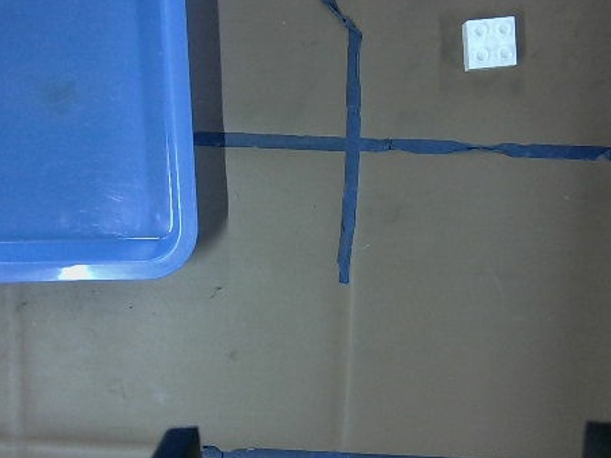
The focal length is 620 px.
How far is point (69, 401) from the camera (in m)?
0.474
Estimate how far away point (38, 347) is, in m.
0.468
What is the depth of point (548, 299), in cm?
45.4
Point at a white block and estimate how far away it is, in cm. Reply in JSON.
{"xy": [488, 37], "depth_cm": 41.1}
